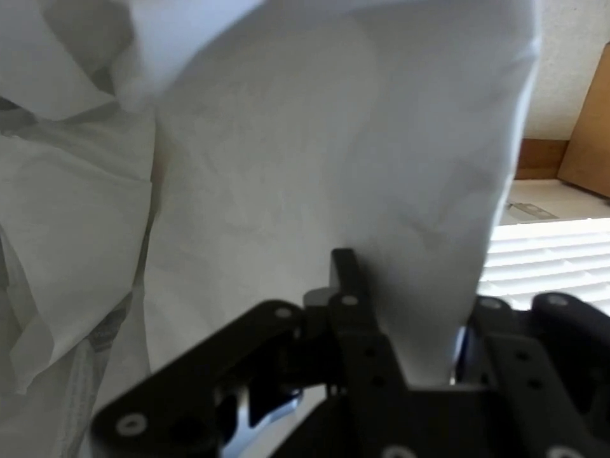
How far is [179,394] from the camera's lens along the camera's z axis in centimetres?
8.9

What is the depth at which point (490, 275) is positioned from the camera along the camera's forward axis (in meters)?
0.803

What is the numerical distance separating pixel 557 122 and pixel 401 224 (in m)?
1.636

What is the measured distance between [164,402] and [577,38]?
1.685m

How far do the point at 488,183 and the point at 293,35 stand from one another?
0.282 ft

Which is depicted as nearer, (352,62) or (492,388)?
(492,388)

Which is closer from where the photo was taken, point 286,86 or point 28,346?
point 286,86

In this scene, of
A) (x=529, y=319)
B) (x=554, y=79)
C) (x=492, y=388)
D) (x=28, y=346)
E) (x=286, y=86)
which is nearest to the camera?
(x=492, y=388)

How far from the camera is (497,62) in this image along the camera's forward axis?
0.110 meters

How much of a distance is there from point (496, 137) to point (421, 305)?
4.8cm

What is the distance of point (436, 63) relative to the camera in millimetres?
120

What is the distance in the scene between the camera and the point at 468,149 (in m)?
0.120

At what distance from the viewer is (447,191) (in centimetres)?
12.6

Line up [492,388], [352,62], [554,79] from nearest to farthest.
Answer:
[492,388], [352,62], [554,79]

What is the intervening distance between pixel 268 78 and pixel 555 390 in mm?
137

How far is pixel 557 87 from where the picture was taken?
4.840ft

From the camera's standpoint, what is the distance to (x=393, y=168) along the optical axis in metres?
0.138

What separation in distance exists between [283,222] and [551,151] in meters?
1.635

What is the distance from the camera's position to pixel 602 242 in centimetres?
98.9

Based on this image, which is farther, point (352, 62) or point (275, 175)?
point (275, 175)

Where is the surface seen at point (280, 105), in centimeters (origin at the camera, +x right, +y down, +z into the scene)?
(-0.9, -4.6, 17.6)

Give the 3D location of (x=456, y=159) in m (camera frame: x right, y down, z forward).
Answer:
(0.039, -0.018, 0.122)

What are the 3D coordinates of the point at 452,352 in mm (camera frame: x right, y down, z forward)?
(31, 26, 99)
